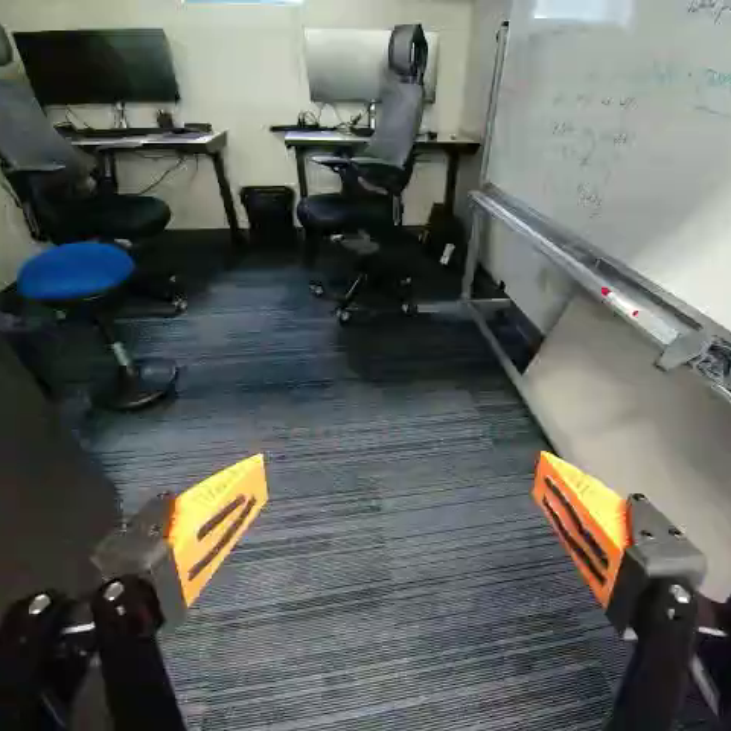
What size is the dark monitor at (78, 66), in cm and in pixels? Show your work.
Real size ≈ 79.6 cm
Edge pixels: (26, 68), (170, 64)
Apparent size = √((170 − 26)² + (68 − 64)²) = 144 px
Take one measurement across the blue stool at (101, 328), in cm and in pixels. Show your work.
Real size ≈ 59.8 cm
Edge pixels: (61, 247), (141, 407)
Apparent size = √((141 − 61)² + (407 − 247)²) = 179 px
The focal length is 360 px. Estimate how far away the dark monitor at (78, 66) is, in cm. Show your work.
Depth = focal length × real size ÷ apparent size = 360 × 79.6 ÷ 144 = 199.0 cm
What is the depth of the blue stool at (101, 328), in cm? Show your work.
Depth = focal length × real size ÷ apparent size = 360 × 59.8 ÷ 179 = 120.3 cm
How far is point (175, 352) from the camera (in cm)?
173.5
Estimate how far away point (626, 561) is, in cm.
11.3
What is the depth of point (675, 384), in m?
0.918
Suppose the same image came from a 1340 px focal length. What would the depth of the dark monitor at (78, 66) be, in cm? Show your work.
Depth = focal length × real size ÷ apparent size = 1340 × 79.6 ÷ 144 = 740.7 cm
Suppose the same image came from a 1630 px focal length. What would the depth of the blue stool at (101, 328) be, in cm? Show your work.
Depth = focal length × real size ÷ apparent size = 1630 × 59.8 ÷ 179 = 544.5 cm
